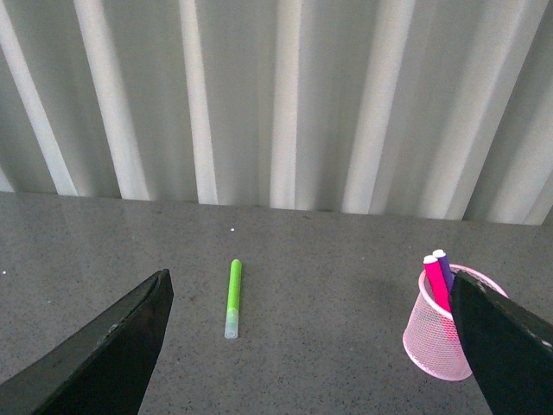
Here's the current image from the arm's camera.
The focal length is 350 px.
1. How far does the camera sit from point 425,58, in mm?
I'd say 541 millimetres.
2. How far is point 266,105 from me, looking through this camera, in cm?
Looks like 59.7 centimetres.
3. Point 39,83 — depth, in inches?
It's 22.1 inches away.
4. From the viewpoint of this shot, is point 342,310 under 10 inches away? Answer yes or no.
no
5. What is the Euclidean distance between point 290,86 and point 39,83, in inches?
My estimate is 16.3 inches.
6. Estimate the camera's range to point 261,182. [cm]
Looks like 69.6 centimetres.
